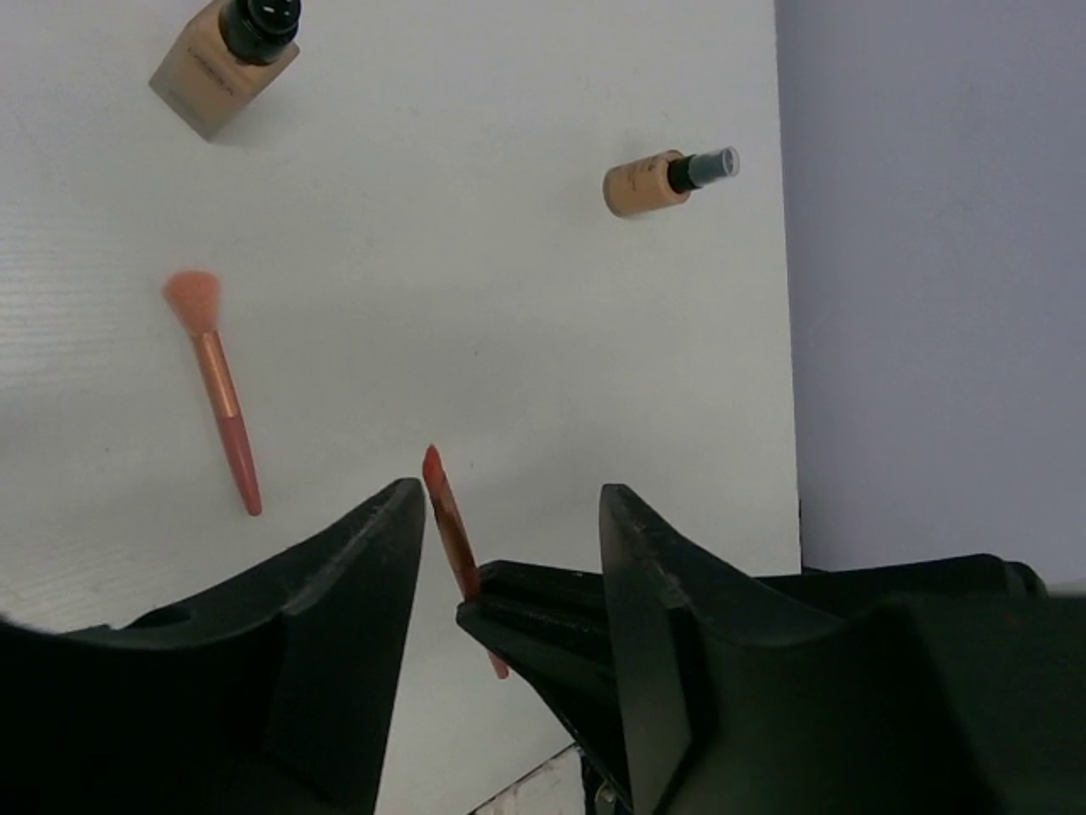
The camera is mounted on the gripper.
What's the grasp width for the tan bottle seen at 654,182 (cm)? 3.3 cm.
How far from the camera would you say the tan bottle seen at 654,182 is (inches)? 17.3 in.
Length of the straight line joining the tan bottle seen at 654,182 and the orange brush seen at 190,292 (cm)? 29.2 cm.
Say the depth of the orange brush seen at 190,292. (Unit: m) 0.296 m.
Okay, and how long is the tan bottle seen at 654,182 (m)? 0.095 m.
